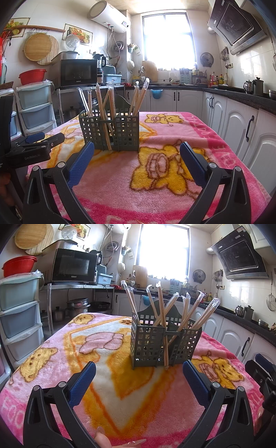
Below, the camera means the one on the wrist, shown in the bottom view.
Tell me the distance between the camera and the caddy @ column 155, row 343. 9.1 in
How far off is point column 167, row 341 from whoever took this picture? 9.4 in
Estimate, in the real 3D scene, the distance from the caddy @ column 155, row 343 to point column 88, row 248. 65.7 in
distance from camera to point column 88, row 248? 40.8 in
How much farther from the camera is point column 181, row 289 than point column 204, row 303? 24.7 in
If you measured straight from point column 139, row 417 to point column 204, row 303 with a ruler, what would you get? 58.7 in
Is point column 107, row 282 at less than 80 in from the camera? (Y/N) Y
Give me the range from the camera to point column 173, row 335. 9.2 in
